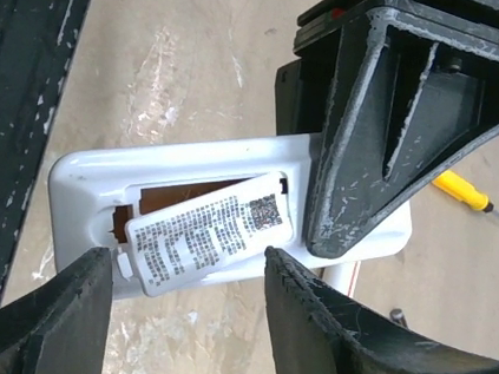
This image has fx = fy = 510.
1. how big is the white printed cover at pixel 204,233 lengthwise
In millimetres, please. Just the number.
55
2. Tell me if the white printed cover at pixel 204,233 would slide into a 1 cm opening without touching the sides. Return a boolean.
false
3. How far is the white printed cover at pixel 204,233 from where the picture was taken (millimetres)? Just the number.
162
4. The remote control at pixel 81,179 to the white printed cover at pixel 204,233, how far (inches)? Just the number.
1.6
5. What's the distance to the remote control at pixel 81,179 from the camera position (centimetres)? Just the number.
15.7
